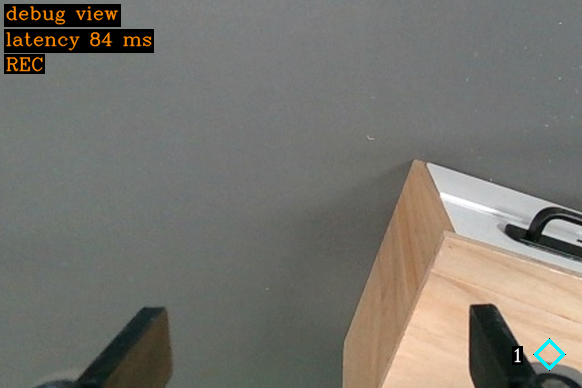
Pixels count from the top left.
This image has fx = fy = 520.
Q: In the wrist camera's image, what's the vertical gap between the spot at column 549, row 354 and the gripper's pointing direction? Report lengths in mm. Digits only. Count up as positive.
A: -123
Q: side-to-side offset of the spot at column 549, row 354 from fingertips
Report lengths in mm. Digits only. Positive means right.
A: 164
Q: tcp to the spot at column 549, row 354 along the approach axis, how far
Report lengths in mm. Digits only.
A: 230
